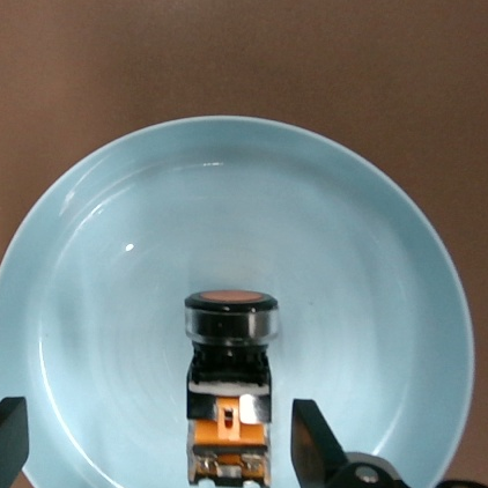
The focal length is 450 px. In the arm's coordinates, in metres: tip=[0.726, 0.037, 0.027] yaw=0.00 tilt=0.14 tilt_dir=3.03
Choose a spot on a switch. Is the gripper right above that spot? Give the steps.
Switch: at (230, 390)
Going straight down, the gripper lands at: (172, 397)
Gap right in the image ≈ 0.026 m
Gap up in the image ≈ 0.016 m
Image right, in the arm's axes = (cos(yaw), sin(yaw)) = (cos(0.00), sin(0.00)) = (1.000, 0.000)
Image up, in the arm's axes = (-sin(yaw), cos(yaw)) = (0.000, 1.000)
Move = gap right × image right + gap up × image up = 0.026 × (1.000, 0.000) + 0.016 × (0.000, 1.000) = (0.026, 0.016) m
Target = tip + move = (0.726, 0.037) + (0.026, 0.016) = (0.752, 0.053) m
Length of the move = √(0.026² + 0.016²) = 0.031 m
Lined up (within 0.02 m)? 0.031 ≥ 0.02, so no
